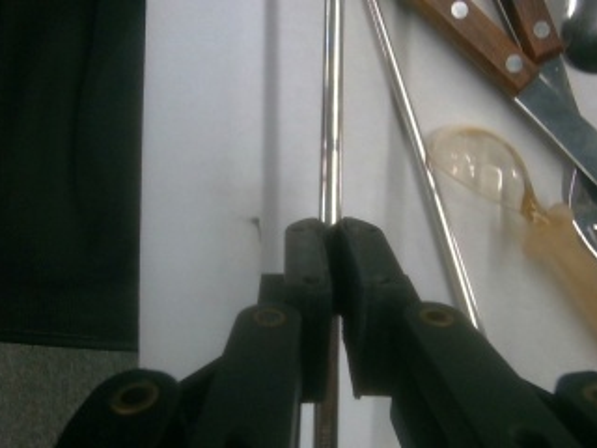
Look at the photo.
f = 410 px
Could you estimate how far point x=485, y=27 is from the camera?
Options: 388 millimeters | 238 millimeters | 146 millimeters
146 millimeters
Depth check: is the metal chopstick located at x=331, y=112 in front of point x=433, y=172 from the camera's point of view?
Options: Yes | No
Yes
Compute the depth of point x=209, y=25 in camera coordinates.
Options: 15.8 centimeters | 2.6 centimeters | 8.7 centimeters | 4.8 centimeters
15.8 centimeters
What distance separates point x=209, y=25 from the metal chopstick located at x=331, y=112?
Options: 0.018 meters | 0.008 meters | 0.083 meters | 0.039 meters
0.083 meters
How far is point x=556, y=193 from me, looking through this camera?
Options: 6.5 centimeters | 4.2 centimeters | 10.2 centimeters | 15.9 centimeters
15.9 centimeters
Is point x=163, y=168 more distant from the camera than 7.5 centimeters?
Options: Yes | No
Yes
